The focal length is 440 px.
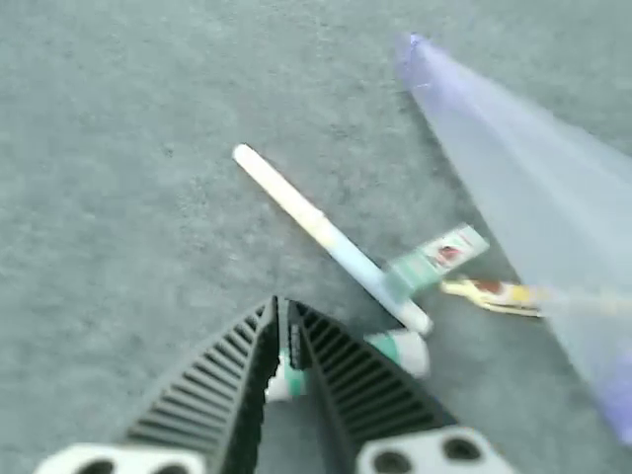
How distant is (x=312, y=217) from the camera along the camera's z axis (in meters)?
0.234

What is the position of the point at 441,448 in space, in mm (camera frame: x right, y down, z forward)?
(20, 33, 70)

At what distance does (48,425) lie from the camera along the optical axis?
0.183 meters

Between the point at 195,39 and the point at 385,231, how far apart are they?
0.641 ft

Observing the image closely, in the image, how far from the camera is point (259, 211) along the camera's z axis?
245 mm

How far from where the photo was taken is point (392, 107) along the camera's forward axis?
29.6 centimetres

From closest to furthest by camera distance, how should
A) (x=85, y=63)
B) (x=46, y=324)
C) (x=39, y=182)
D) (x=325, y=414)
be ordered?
(x=325, y=414), (x=46, y=324), (x=39, y=182), (x=85, y=63)

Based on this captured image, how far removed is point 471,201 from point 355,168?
7.1cm

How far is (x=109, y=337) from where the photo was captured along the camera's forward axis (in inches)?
8.01

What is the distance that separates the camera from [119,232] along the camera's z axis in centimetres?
23.1

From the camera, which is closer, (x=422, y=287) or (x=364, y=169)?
(x=422, y=287)

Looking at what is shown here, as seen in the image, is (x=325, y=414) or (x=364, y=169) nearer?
(x=325, y=414)

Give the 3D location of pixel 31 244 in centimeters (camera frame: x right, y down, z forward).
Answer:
(-14.1, 0.3, 22.3)

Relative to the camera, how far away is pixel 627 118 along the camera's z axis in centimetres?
30.9

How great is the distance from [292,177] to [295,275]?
0.063m

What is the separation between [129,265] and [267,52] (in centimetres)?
18.0

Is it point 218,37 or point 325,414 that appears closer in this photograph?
point 325,414

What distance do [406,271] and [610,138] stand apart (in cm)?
19.7

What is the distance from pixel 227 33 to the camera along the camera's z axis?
322 millimetres

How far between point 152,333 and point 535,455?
17.8cm

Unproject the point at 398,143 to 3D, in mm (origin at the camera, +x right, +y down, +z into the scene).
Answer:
(53, -59, 279)

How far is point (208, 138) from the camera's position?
269 mm

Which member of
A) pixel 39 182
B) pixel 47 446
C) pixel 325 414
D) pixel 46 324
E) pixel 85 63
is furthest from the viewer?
pixel 85 63
